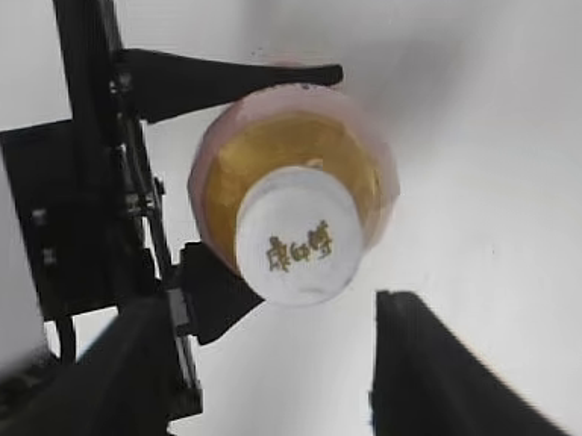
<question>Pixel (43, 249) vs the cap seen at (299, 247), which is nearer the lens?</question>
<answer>cap seen at (299, 247)</answer>
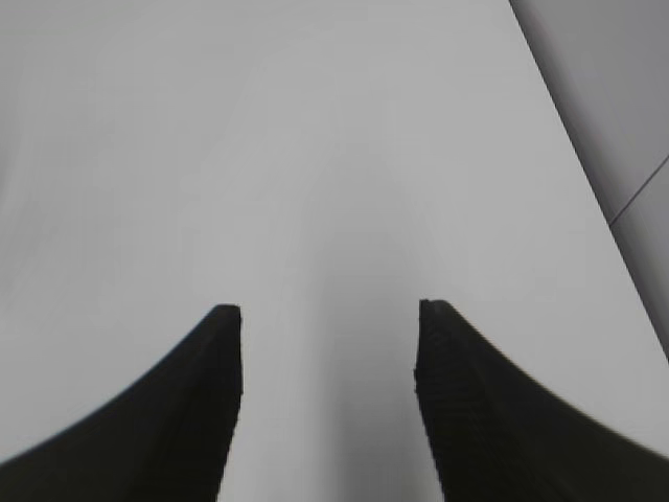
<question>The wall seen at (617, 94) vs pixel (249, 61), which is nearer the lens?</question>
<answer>wall seen at (617, 94)</answer>
